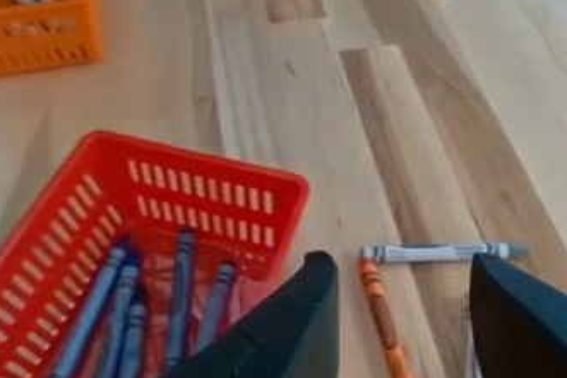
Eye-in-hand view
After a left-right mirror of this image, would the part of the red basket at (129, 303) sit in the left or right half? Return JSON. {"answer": "right"}
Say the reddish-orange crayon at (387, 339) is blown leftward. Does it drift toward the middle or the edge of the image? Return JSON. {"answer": "the middle"}
